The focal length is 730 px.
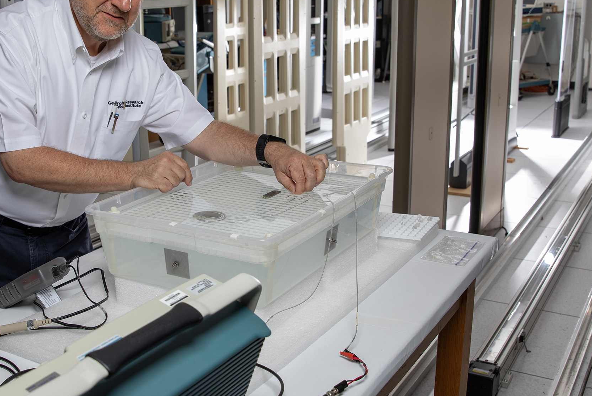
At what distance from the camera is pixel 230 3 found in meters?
4.20

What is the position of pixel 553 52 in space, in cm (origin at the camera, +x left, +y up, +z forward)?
(-307, 175, 926)

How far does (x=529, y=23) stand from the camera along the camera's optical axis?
324 inches

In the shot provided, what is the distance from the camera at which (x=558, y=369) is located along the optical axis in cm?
262

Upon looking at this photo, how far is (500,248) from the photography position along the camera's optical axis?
3676 mm

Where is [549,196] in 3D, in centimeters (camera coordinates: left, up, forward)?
(-150, 1, 463)

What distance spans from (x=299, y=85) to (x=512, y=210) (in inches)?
59.9

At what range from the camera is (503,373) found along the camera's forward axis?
2513 millimetres

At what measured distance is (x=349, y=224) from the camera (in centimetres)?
151

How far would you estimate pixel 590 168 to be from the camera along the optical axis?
5.40 m

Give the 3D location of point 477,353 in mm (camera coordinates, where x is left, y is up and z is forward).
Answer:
(-606, -527, 2599)

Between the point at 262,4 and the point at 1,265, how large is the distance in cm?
294

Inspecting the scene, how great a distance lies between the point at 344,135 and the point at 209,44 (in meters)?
1.40

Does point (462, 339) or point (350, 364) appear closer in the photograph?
point (350, 364)

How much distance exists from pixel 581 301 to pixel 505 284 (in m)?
0.30

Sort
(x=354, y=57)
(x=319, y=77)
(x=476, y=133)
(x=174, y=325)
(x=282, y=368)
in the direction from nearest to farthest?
(x=174, y=325) < (x=282, y=368) < (x=476, y=133) < (x=354, y=57) < (x=319, y=77)

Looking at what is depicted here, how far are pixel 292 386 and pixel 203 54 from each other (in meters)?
4.64

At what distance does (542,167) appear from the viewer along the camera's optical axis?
5.40m

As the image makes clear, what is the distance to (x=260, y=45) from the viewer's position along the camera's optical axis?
4.27m

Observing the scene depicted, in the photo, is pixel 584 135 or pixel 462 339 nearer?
pixel 462 339

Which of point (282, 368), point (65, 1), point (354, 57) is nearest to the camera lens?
point (282, 368)

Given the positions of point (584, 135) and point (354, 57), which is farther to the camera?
point (584, 135)

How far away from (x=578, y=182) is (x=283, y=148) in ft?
12.6
